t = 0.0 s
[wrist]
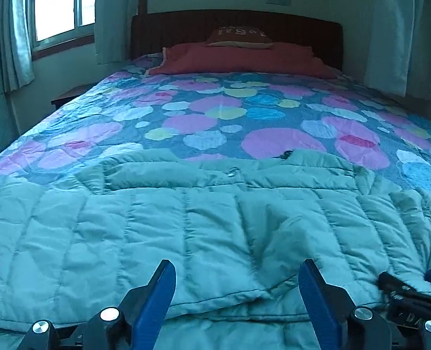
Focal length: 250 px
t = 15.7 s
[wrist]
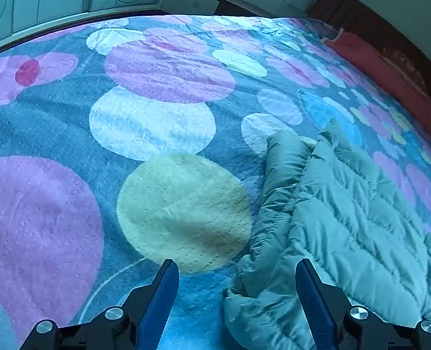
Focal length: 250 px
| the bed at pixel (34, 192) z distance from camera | 14.9 cm. |
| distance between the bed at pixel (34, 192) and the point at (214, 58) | 32.7 cm. |
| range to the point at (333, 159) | 23.0 cm. |
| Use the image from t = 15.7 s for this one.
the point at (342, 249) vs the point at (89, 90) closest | The point at (342, 249). |
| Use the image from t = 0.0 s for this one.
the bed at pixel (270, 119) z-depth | 55.0 cm. |
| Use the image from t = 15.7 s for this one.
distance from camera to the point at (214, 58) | 37.7 cm. |
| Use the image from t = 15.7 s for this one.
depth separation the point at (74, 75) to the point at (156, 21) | 18.4 cm. |
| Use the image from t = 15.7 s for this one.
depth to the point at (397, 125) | 67.3 cm. |
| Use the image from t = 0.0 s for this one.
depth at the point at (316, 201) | 28.1 cm. |
